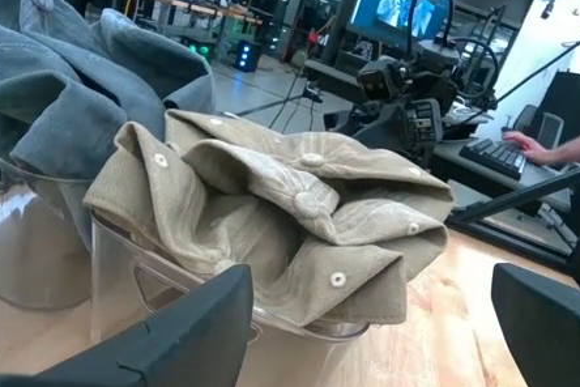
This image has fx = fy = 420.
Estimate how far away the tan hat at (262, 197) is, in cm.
23.0
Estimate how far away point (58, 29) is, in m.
0.307
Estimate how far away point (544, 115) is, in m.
4.905
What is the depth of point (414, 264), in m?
0.247
